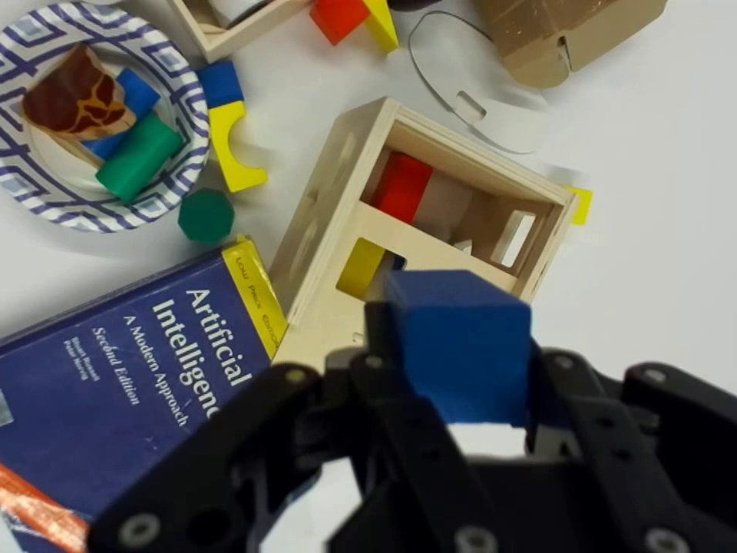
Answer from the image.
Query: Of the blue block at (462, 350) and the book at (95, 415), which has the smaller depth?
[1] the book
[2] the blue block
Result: [2]
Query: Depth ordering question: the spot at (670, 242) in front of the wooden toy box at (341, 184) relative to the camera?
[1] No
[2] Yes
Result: [1]
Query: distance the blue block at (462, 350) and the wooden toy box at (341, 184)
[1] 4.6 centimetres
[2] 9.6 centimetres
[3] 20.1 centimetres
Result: [3]
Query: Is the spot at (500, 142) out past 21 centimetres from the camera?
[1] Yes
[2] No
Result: [1]
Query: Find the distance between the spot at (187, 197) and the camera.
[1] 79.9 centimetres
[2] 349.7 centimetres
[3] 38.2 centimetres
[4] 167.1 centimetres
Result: [3]
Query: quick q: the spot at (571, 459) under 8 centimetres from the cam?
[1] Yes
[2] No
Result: [2]
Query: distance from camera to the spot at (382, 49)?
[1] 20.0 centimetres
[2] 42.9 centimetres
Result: [2]
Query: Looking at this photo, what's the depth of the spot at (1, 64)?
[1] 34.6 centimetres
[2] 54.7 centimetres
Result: [1]
